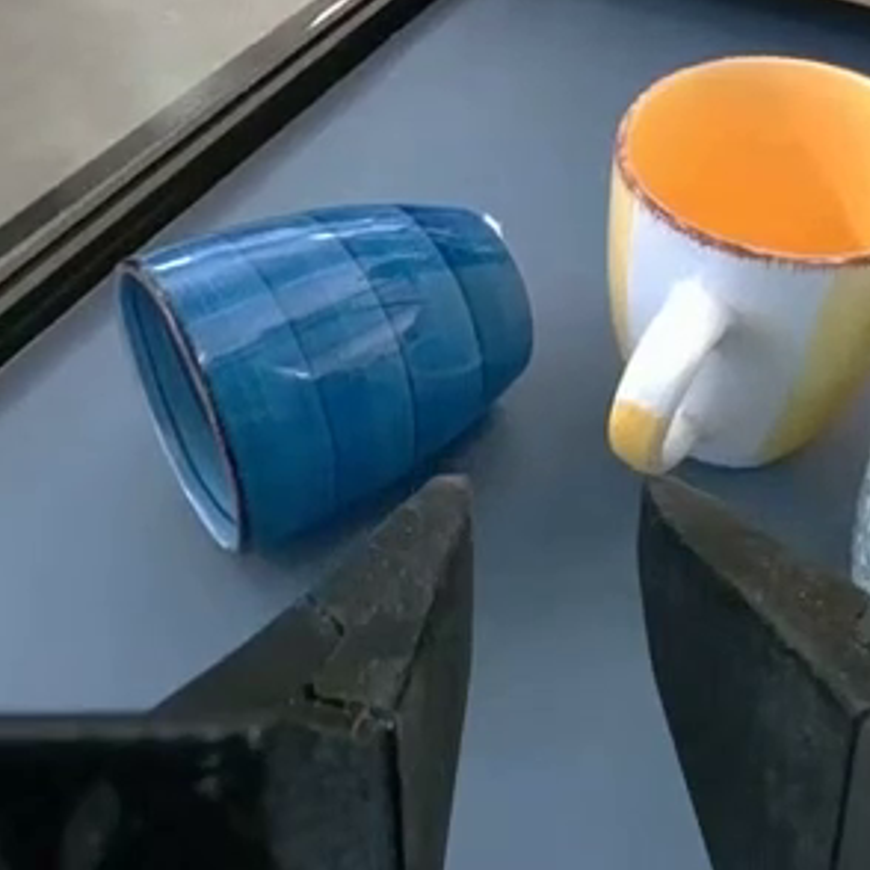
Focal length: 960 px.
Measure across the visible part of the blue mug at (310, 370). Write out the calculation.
Real size ≈ 11.7 cm
Endpoints: (152, 415), (531, 310)
Size in the image = sqrt((531 - 152)^2 + (415 - 310)^2) = 393 px
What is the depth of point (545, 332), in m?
0.340
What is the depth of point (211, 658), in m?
0.266
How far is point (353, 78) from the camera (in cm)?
45.2
